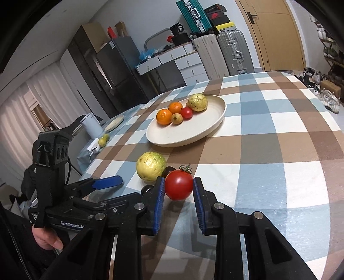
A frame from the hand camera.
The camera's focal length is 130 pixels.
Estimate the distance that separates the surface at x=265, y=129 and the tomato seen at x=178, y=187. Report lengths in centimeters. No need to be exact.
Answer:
About 19 cm
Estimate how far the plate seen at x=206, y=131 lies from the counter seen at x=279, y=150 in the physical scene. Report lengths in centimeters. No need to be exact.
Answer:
About 13 cm
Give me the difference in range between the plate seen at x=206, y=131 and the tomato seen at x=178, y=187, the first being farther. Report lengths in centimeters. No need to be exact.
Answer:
About 10 cm
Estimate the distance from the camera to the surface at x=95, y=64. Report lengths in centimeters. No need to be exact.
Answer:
About 189 cm
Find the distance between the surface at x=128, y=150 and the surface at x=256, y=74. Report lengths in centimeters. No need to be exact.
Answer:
About 55 cm
